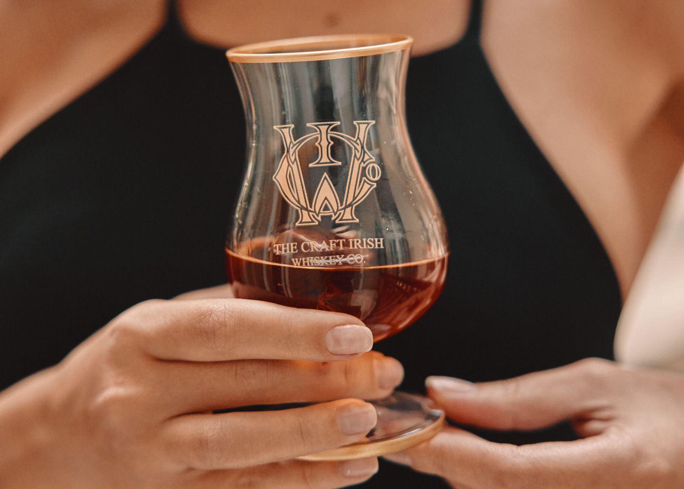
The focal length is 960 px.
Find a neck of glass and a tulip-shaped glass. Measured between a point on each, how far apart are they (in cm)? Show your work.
Neck of glass: pixel (323, 98), depth: about 26.2 cm
Tulip-shaped glass: pixel (339, 202), depth: about 26.1 cm
Gap across the image: about 2.9 cm
Depth gap = 26.2 - 26.1 = 0.1 cm
Total distance = sqrt(gap across the image^2 + depth gap^2) = sqrt(2.9^2 + 0.1^2) = 2.9 cm
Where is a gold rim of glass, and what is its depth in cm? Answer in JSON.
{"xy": [318, 48], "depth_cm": 29.6}
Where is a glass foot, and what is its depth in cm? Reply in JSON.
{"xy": [392, 427], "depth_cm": 30.0}
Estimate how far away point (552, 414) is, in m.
0.326
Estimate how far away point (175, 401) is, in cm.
27.6
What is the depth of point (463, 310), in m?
0.378
